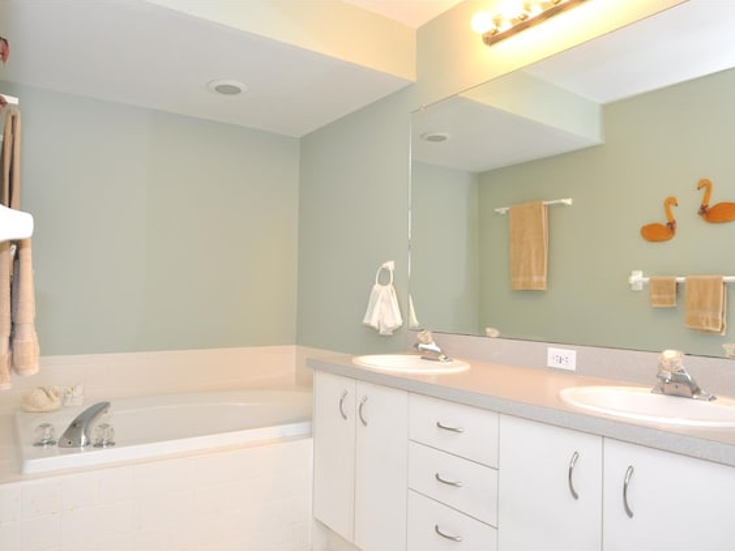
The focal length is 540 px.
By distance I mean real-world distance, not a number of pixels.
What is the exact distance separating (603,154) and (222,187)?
7.67ft

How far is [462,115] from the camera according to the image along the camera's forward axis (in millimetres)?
2613

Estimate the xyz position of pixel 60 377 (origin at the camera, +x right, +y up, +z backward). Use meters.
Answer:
(-1.66, -0.55, -2.90)

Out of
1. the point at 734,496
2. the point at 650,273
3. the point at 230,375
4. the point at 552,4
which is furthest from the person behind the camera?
the point at 230,375

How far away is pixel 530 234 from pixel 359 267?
1165 millimetres

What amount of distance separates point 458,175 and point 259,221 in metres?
1.55

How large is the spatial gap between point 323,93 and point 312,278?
1219mm

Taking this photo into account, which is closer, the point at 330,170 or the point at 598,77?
the point at 598,77

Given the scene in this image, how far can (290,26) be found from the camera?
2.40m

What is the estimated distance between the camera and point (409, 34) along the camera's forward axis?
2833mm

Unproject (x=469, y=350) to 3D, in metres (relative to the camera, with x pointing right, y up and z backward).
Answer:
(0.47, -0.35, -2.50)

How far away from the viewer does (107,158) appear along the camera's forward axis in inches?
121

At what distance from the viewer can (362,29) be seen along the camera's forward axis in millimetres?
2648

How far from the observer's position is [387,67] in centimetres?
273

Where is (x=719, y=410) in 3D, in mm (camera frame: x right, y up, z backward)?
(943, -361, -1442)

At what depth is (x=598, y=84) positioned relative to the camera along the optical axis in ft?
6.62

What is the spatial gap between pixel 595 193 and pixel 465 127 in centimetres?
81

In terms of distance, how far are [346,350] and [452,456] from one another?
161cm

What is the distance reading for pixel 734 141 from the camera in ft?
5.34

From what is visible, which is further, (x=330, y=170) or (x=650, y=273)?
(x=330, y=170)

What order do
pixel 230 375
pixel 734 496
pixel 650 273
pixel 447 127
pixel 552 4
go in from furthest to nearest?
pixel 230 375 → pixel 447 127 → pixel 552 4 → pixel 650 273 → pixel 734 496

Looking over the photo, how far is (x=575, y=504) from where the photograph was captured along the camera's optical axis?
1.35 metres

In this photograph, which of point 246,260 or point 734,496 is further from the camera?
point 246,260
